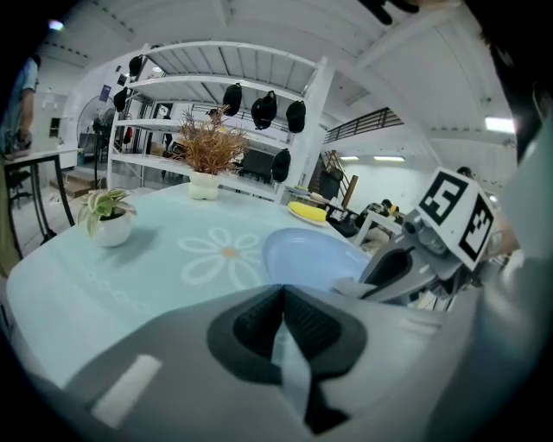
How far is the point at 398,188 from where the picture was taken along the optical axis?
3195mm

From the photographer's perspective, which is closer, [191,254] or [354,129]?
[191,254]

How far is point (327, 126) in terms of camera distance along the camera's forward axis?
5839 mm

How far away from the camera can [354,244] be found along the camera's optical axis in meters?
1.27

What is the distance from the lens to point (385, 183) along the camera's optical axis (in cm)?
365.7

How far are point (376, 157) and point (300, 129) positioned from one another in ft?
14.86

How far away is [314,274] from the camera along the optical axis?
0.673 ft

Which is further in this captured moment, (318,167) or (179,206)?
(318,167)

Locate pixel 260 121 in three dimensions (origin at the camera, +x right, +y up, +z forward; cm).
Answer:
(-14.3, 73.4, 83.1)

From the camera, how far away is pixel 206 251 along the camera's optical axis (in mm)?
180

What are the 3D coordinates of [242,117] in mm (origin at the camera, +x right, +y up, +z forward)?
(-1702, 4653, 4939)

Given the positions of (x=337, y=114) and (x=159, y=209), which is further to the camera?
(x=337, y=114)

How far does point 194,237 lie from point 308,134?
1569 millimetres

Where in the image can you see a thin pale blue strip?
(293, 370)

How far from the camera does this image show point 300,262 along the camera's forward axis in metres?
0.22

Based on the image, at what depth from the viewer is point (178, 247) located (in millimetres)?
165

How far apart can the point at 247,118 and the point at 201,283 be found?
703.7 centimetres

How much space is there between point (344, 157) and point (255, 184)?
18.121 feet
